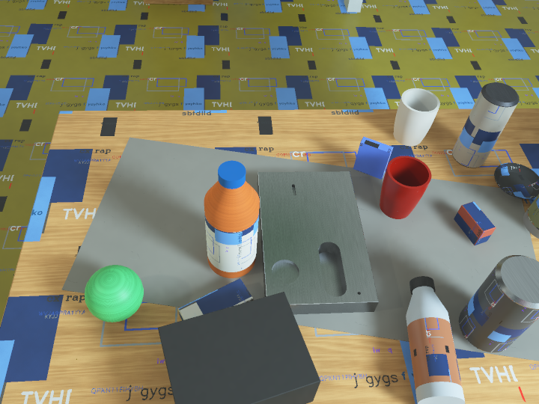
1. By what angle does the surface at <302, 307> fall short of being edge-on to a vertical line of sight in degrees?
1 degree
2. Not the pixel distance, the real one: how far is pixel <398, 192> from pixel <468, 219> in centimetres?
11.3 cm
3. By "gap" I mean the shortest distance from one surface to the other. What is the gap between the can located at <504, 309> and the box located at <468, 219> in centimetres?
9.4 cm
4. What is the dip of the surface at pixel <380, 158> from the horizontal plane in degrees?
90 degrees
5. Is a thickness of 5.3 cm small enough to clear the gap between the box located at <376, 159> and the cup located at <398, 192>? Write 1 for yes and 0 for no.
0
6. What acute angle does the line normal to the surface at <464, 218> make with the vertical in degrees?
90 degrees
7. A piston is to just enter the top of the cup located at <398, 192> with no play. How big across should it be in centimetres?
5.4 cm
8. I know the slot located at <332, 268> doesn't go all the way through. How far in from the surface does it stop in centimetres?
2.4 cm
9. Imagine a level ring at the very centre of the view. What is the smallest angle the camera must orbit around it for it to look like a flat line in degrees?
51 degrees
